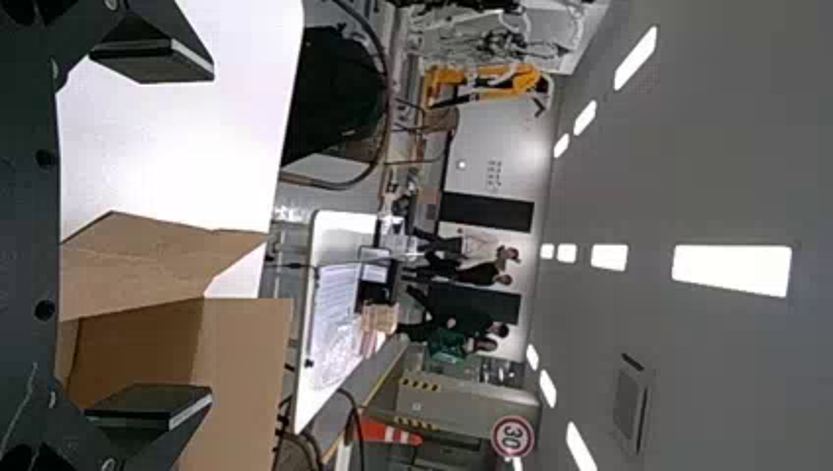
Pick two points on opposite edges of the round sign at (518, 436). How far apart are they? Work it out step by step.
Actual span ≈ 44.5 cm
Opposite edges: (492, 436), (533, 436)
Span in pixels = 533 - 492 = 41 px
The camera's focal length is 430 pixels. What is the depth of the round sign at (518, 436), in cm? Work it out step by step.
Depth = focal length × actual span / span in pixels = 430 × 44.5 / 41 = 466.7 cm
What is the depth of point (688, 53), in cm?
379.5
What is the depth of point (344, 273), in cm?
130.5
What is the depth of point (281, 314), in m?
0.355
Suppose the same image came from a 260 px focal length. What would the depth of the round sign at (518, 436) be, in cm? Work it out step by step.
Depth = focal length × actual span / span in pixels = 260 × 44.5 / 41 = 282.2 cm
